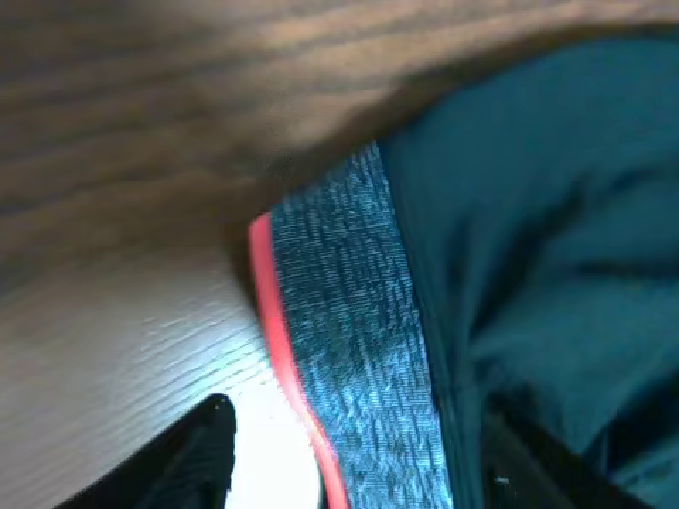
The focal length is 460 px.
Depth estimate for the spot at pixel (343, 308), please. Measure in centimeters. around 13 centimeters
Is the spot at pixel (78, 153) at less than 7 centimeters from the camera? no
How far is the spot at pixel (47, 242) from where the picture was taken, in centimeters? around 14 centimeters
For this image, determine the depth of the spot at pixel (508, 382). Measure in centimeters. around 16 centimeters
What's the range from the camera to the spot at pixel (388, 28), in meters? around 0.17 meters
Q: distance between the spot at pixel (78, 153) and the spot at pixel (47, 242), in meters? around 0.03 meters
